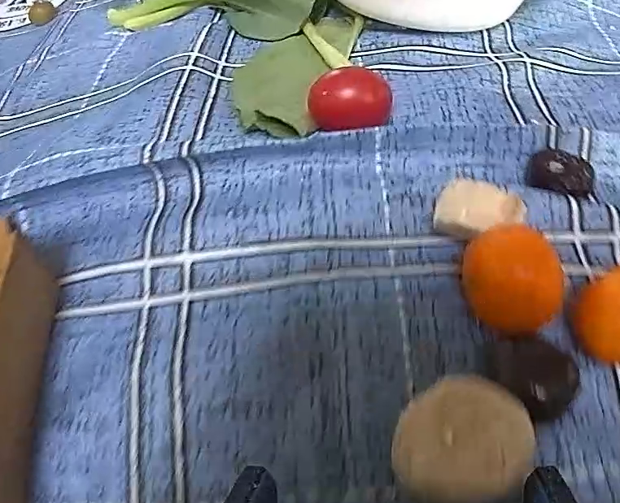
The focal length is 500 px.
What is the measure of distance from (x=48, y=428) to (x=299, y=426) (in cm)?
8.8

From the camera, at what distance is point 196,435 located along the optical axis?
0.452 feet

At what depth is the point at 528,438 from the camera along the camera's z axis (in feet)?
0.323

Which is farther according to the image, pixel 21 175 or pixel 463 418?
pixel 21 175

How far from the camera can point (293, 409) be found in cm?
13.9

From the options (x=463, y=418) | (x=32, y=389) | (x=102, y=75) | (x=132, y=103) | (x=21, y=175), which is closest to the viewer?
(x=463, y=418)

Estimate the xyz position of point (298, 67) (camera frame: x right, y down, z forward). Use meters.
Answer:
(-0.008, -0.091, 0.235)

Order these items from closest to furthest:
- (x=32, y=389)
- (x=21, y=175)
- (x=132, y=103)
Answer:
1. (x=32, y=389)
2. (x=21, y=175)
3. (x=132, y=103)

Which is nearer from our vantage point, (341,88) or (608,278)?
(608,278)

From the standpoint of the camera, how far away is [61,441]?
0.141 metres

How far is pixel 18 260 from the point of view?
0.148 m

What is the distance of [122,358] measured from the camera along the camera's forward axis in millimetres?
156

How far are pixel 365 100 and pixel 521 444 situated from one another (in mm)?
140

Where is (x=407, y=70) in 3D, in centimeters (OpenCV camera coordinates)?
(4.4, -9.0, 23.1)

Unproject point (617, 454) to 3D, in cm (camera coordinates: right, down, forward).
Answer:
(9.0, 5.8, 11.7)

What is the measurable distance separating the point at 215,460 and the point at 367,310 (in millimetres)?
65

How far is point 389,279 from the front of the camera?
0.160m

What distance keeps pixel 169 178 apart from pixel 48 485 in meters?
0.123

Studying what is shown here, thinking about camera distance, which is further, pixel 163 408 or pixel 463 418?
pixel 163 408

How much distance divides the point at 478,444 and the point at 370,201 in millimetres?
100

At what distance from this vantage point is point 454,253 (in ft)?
0.532

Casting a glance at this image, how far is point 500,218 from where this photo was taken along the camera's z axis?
0.142 meters

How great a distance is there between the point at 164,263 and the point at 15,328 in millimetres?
59
